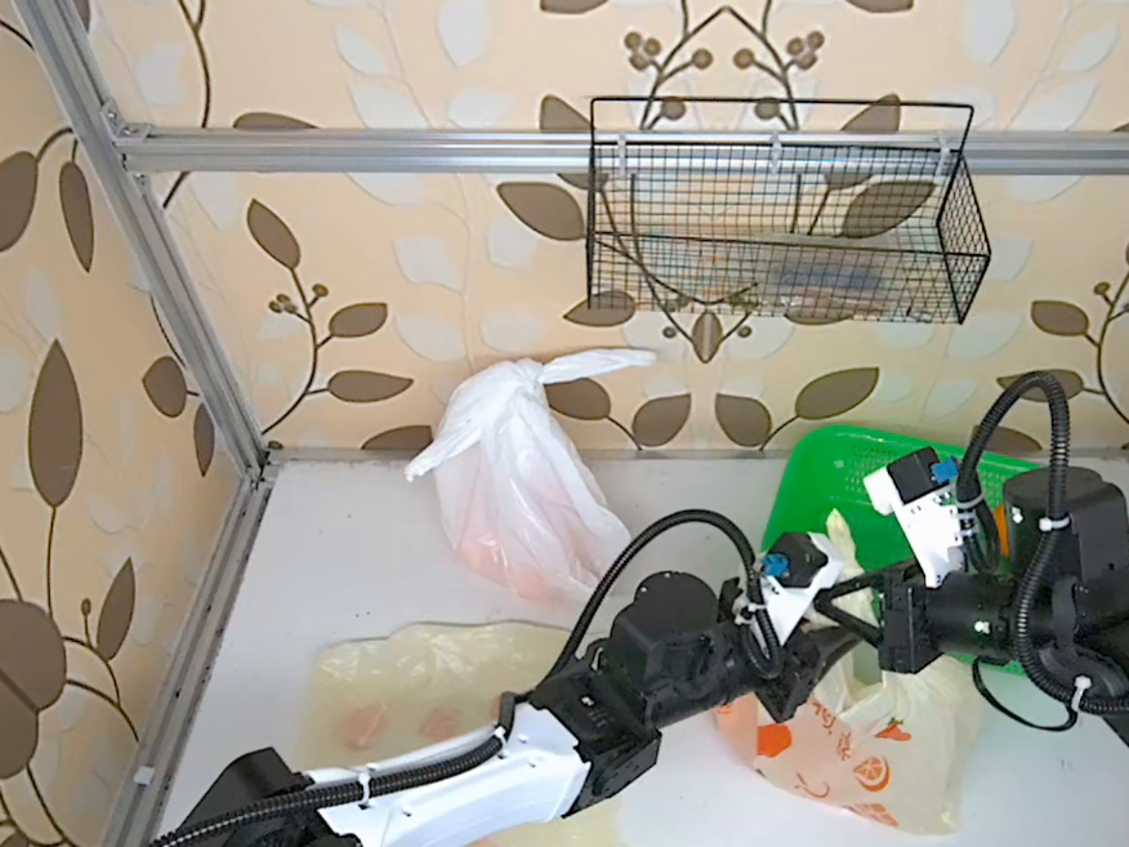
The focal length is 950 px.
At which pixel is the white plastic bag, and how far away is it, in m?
(529, 515), 1.002 m
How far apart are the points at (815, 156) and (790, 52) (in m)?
0.095
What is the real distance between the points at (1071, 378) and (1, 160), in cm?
114.7
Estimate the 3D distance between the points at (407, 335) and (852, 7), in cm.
59.2
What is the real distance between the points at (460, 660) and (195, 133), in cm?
58.7
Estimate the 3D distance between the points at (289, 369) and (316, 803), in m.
0.813
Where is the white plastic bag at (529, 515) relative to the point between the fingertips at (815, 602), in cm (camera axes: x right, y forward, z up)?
-25.4, 27.0, 7.8
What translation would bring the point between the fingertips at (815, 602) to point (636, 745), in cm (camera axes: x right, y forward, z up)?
-13.7, -10.2, -9.0
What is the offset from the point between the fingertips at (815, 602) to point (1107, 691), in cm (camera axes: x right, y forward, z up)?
12.5, -20.6, -3.8
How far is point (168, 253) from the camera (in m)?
1.026
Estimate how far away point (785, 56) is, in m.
0.878
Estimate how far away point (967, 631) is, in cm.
63.0
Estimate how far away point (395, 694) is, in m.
0.989
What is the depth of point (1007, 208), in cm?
98.6
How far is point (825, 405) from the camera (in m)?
1.209
